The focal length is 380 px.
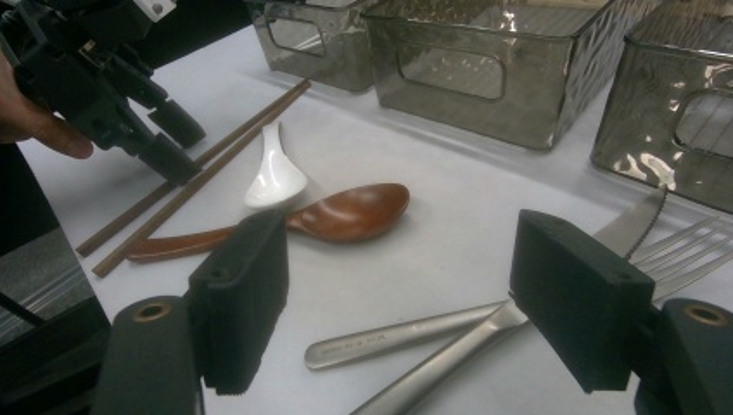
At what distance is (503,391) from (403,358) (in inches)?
1.69

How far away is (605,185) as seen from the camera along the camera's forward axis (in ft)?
0.72

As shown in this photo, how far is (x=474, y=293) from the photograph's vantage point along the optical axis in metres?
0.18

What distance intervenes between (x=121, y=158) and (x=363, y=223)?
262 mm

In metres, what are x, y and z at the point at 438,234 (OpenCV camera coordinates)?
(0.041, 0.015, 0.216)

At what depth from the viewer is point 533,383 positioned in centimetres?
15.2

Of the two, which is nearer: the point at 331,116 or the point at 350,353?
the point at 350,353

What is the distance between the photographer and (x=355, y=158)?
281 mm

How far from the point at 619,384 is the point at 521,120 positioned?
0.651 feet

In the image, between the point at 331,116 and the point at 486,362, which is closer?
the point at 486,362

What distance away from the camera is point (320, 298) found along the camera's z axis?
199mm

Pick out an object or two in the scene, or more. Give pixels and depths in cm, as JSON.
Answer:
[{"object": "white spoon", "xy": [275, 177], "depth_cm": 26.5}, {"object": "bins", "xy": [483, 70], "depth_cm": 23.7}, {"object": "knife", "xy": [450, 351], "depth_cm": 15.6}, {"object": "brown spoon", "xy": [350, 211], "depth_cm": 21.6}]

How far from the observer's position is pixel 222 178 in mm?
291

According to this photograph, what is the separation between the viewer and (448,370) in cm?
15.3

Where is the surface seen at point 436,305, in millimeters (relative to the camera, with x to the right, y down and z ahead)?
(35, 48, 184)

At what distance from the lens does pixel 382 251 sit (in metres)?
0.21

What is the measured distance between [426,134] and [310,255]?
0.435ft

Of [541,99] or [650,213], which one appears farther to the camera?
[541,99]
